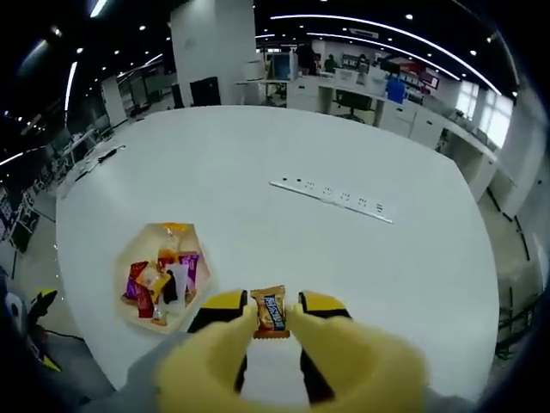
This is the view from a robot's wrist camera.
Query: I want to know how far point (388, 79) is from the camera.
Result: Estimated at 1.34 meters.
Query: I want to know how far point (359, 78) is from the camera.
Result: Estimated at 1.50 meters.
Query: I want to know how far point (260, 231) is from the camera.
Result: Estimated at 0.32 meters.
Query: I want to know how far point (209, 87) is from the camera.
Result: Estimated at 2.03 meters.
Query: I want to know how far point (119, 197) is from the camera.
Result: Estimated at 0.41 meters.
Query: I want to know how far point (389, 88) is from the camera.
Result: Estimated at 1.39 meters.
